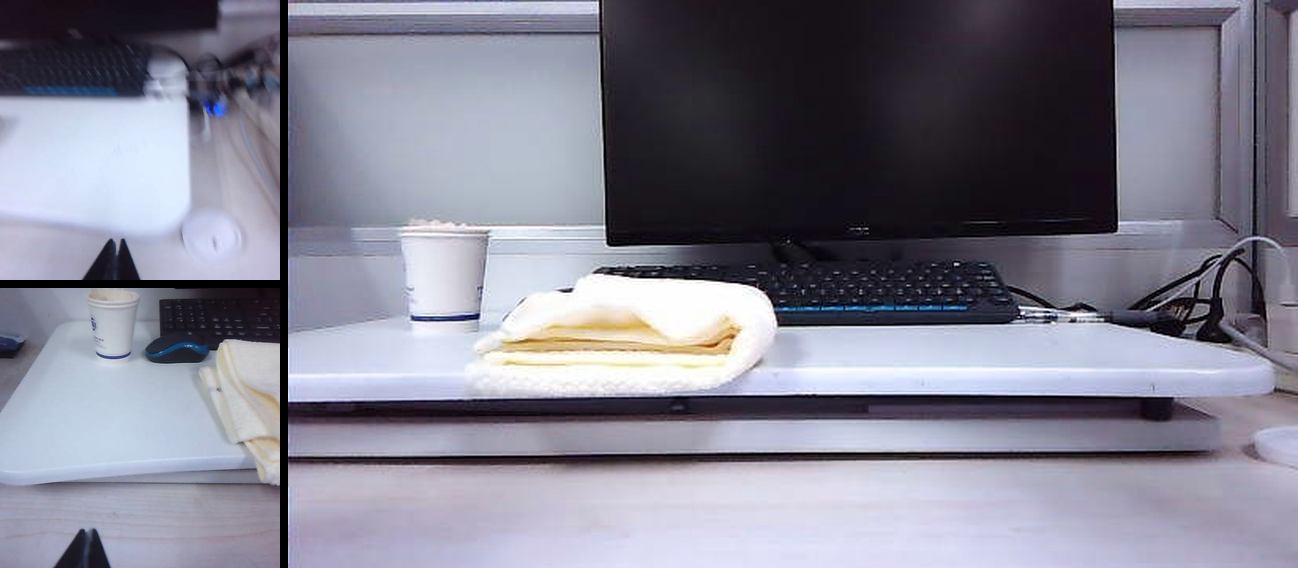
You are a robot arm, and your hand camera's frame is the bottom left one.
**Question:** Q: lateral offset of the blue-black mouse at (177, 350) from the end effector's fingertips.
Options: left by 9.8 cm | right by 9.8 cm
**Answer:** right by 9.8 cm

